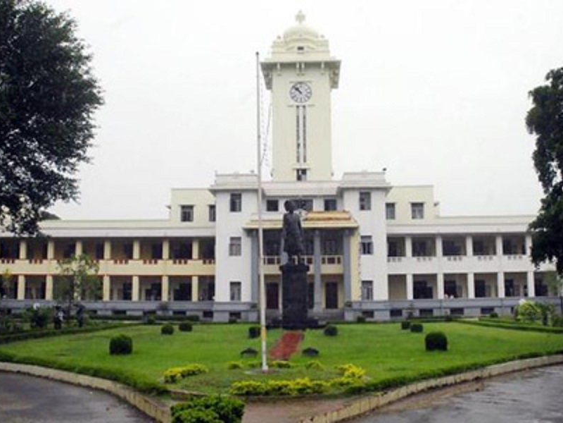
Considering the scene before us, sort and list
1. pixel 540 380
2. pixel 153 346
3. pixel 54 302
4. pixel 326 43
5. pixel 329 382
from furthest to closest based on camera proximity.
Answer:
pixel 326 43, pixel 54 302, pixel 153 346, pixel 540 380, pixel 329 382

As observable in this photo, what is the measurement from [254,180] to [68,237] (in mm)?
14948

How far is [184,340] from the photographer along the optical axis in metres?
27.1

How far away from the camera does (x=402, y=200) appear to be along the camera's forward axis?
176ft

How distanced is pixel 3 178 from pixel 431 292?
3404 cm

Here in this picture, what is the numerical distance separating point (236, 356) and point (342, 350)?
11.6ft

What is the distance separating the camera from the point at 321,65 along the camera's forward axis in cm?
5527

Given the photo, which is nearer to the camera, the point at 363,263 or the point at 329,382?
the point at 329,382

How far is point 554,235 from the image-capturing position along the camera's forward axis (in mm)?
23512

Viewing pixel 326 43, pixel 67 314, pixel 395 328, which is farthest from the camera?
pixel 326 43

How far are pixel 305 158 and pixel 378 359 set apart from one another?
1415 inches

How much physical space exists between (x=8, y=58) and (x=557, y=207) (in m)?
20.8

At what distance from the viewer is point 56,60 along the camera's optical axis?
2730 cm

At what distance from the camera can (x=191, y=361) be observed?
19.5m

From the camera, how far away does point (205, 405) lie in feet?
29.7

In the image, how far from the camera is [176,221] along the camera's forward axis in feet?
175

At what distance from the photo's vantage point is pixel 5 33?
26.4 metres

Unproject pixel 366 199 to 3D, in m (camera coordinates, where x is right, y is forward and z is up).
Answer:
(5.97, 48.33, 0.82)

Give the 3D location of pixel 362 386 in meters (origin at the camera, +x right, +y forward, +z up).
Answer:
(1.64, 13.83, -3.52)

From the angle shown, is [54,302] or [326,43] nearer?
[54,302]

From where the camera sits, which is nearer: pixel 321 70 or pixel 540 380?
pixel 540 380

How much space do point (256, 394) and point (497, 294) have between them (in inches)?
1624

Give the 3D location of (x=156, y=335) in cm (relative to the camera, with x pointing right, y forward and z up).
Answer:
(-539, 2967, -533)
